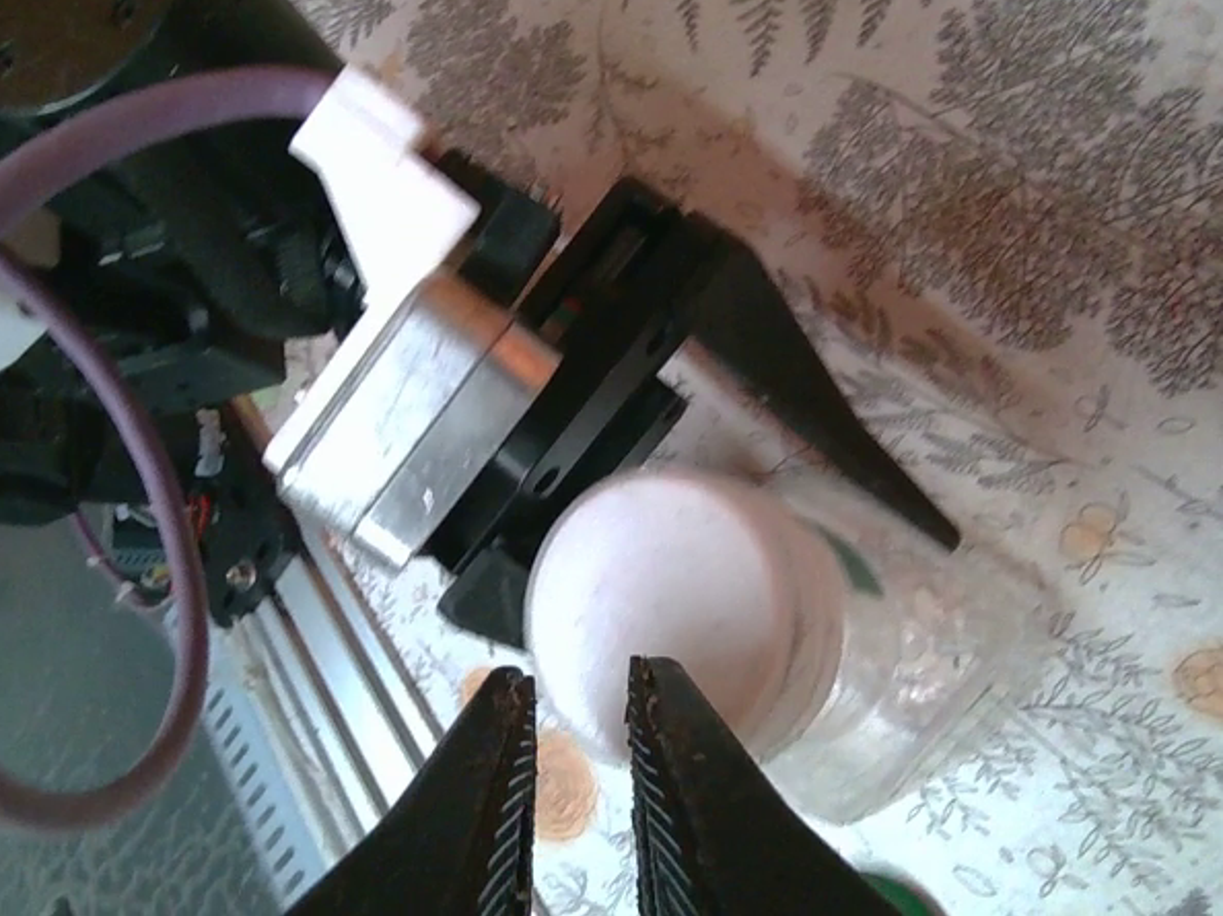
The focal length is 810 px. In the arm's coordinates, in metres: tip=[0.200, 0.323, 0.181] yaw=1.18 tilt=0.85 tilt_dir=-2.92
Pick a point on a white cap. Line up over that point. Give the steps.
White cap: pixel (668, 614)
Where the gripper would land: (608, 696)
Gap right in the image ~ 0.008 m
Gap up in the image ~ 0.010 m
Image right, in the arm's axes = (cos(yaw), sin(yaw)) = (cos(1.18), sin(1.18)) = (0.381, 0.925)
Image up, in the arm's axes = (-sin(yaw), cos(yaw)) = (-0.925, 0.381)
Move = gap right * image right + gap up * image up = 0.008 * (0.381, 0.925) + 0.010 * (-0.925, 0.381) = (-0.006, 0.011) m
Target = tip + move = (0.200, 0.323) + (-0.006, 0.011) = (0.194, 0.334) m
Length of the move = sqrt((-0.006)**2 + 0.011**2) = 0.013 m
Lined up before the move (within 0.02 m)? 0.013 < 0.02, so yes
